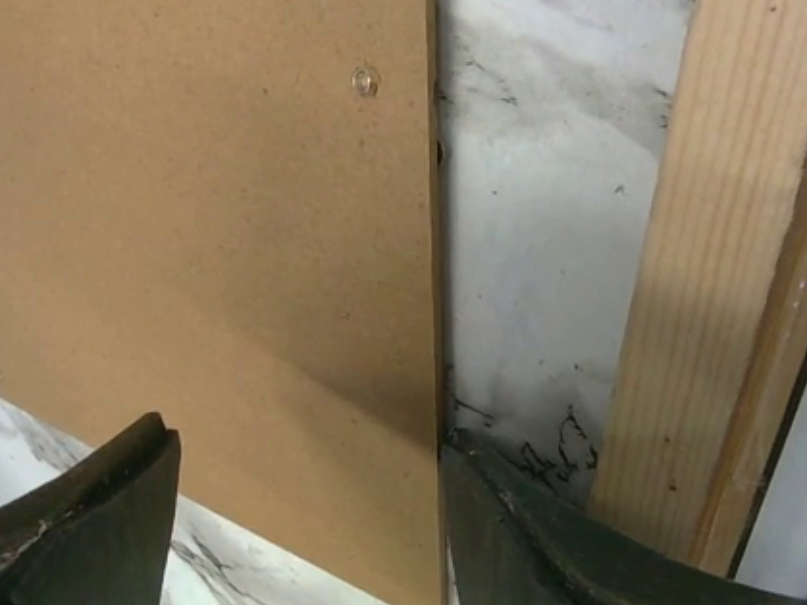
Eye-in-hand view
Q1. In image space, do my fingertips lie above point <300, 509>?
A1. Yes

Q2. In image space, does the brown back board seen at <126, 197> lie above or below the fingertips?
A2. Above

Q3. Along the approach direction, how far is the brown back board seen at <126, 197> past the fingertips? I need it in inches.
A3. ~2.6 in

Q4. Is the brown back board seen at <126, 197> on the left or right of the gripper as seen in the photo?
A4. Left

